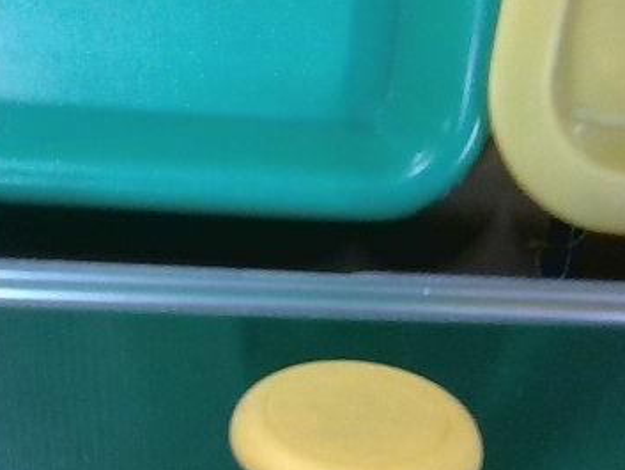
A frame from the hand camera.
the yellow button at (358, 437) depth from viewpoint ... 5.2in
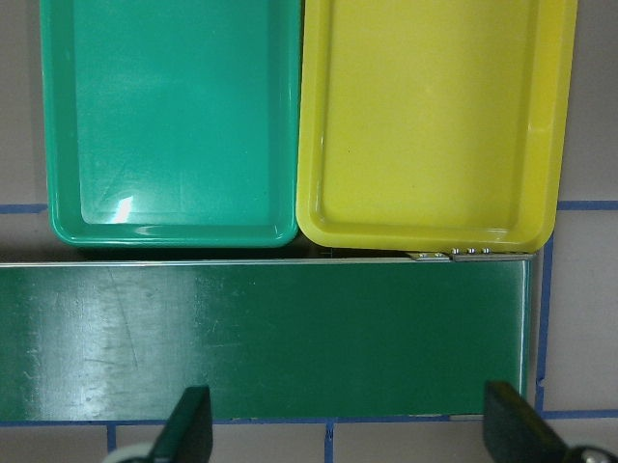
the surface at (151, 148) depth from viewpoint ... 18.4in
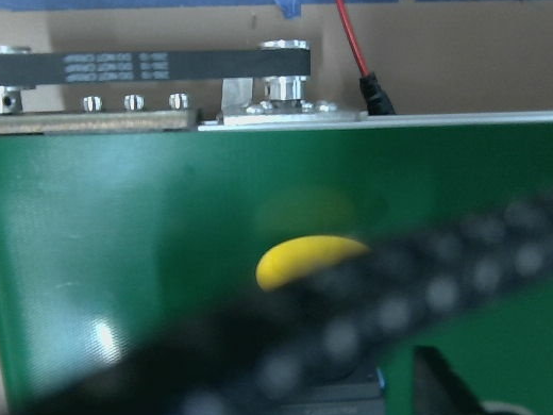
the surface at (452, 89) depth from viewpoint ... 9.0in
